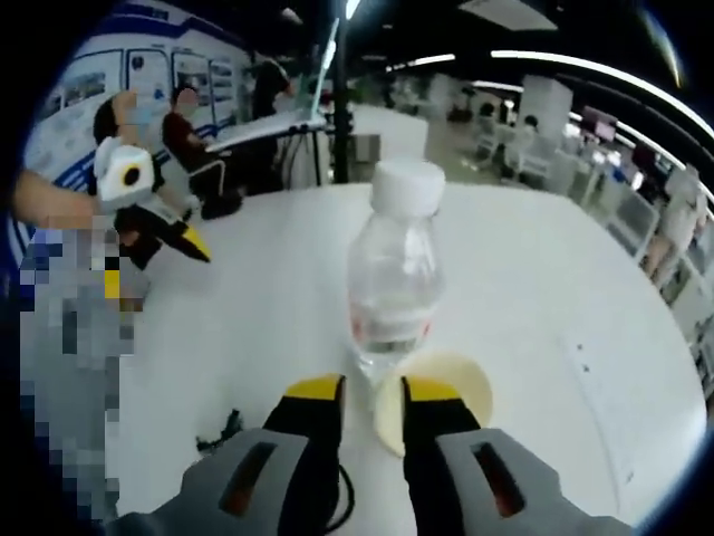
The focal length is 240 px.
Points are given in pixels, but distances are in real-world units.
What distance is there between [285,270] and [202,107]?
10.937 feet

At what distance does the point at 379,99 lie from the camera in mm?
3687

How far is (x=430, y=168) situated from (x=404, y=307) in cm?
7.1

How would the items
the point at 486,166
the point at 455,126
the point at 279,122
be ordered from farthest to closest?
the point at 455,126, the point at 486,166, the point at 279,122

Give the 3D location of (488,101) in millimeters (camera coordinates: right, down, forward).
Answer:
(2353, -3364, 3292)

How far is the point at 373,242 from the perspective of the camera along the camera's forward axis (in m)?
0.120

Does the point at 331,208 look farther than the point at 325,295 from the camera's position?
Yes

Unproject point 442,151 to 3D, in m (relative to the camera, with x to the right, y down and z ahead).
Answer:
(1.251, -2.042, 3.485)

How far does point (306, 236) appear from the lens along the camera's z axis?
359 millimetres

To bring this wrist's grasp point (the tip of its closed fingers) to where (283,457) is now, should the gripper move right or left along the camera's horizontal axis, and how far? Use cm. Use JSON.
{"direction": "left", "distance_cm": 3.5}

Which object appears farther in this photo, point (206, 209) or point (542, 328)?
point (206, 209)

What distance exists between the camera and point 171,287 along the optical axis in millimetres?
266

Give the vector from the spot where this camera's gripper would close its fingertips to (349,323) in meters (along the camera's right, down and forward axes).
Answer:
(-0.031, -0.002, 0.117)

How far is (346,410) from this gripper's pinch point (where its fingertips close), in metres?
0.085

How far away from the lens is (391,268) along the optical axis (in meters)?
0.115

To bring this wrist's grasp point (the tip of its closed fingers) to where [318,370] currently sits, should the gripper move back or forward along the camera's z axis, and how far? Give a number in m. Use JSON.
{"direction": "forward", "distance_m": 0.077}

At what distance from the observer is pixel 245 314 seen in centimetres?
24.6

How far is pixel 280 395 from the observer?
0.182 metres

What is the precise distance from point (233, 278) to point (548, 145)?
327.7 centimetres

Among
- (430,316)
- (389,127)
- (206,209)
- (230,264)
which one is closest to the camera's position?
(430,316)

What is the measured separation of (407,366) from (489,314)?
0.573ft

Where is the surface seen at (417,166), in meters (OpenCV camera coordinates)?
(0.022, -0.047, 0.096)

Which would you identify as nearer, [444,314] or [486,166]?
[444,314]

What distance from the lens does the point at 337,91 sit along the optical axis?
18.18 inches

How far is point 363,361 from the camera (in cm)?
19.9

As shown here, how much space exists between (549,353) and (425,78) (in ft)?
16.564
